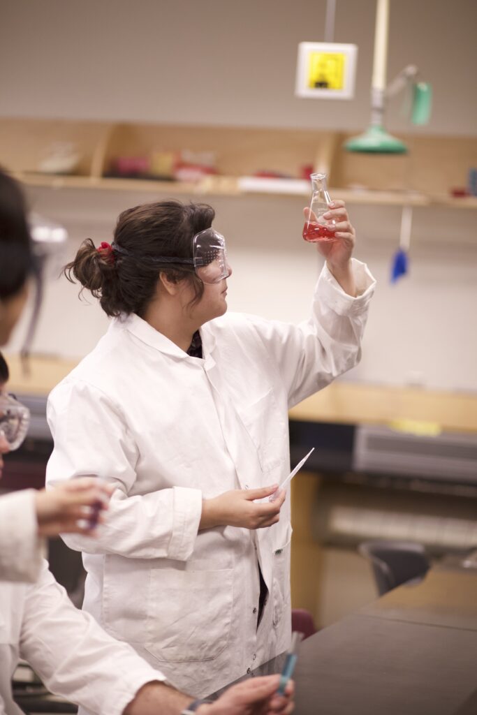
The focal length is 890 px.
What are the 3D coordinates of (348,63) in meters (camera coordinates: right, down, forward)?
(0.46, -1.23, 3.72)

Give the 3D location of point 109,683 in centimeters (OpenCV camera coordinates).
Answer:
(-22, 55, 149)

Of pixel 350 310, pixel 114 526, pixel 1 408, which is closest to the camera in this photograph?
pixel 1 408

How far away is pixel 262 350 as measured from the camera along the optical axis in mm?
2244

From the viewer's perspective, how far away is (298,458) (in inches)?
178

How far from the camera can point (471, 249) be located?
208 inches

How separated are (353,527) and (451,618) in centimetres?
259

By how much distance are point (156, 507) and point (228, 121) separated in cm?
418

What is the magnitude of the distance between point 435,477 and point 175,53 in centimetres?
309

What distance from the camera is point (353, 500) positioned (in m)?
4.78

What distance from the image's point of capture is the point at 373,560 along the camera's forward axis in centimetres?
302

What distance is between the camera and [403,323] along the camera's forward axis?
5.37 m

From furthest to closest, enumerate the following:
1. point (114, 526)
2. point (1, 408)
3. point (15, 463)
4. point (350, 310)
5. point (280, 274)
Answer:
point (280, 274), point (15, 463), point (350, 310), point (114, 526), point (1, 408)

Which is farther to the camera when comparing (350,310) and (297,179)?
(297,179)

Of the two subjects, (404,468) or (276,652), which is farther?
(404,468)

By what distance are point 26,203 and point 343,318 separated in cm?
129

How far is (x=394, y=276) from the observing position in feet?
14.8

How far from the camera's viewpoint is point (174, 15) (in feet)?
18.4

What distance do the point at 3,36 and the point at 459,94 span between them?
2.97m

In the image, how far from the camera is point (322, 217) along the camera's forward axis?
6.77 ft

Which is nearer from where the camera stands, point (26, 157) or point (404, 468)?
point (404, 468)

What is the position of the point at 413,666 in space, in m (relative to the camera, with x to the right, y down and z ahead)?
(0.34, 0.60, 1.73)

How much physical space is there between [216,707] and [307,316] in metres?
4.26
